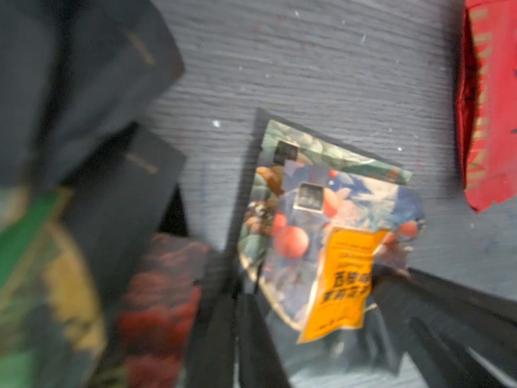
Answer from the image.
Distance of the red tea bag at pixel [499, 96] from the lens, in meters?
Answer: 0.128 metres
Please say if the red tea bag at pixel [499, 96] is on the left or right of the tool.
Answer: Right
